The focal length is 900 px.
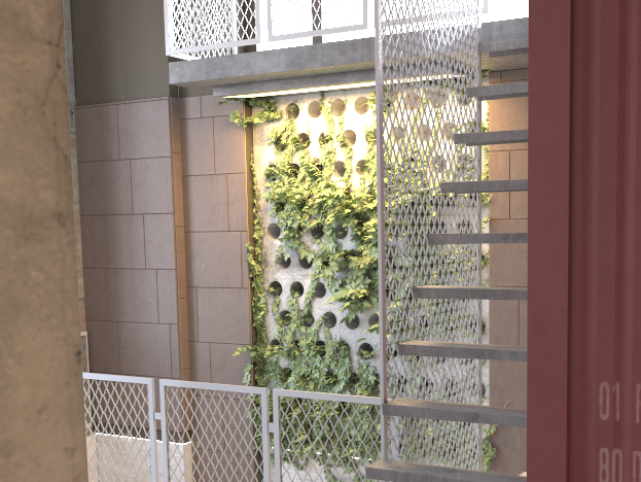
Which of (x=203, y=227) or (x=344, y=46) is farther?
(x=203, y=227)

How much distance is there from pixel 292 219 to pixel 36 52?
6.68 meters

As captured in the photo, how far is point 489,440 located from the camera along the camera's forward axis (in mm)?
6771

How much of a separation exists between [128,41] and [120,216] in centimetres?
158

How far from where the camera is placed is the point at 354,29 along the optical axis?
6.41 meters

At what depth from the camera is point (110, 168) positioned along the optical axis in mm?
8724

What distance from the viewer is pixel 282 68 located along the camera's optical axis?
266 inches

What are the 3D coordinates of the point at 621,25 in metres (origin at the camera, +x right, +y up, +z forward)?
(1.08, 0.77, 3.25)

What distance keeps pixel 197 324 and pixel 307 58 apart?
2893 mm

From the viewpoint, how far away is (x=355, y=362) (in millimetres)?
7620

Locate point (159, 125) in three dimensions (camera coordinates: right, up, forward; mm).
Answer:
(-1422, 1018, 8382)

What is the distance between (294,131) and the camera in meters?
7.90

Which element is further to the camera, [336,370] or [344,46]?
[336,370]

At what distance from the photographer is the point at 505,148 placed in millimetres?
6679

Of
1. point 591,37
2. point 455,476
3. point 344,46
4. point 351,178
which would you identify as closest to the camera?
point 591,37

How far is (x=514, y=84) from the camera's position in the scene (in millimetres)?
5403

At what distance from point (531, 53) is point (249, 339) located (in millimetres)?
5103

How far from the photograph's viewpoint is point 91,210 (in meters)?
8.88

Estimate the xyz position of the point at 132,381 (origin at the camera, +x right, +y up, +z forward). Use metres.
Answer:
(-1.23, -0.92, 5.96)

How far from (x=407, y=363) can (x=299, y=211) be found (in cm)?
308

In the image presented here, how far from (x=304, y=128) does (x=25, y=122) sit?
22.0 feet

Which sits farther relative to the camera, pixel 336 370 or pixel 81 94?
pixel 81 94

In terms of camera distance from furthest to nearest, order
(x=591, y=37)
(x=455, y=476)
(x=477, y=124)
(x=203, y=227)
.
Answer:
(x=203, y=227) > (x=477, y=124) > (x=455, y=476) > (x=591, y=37)
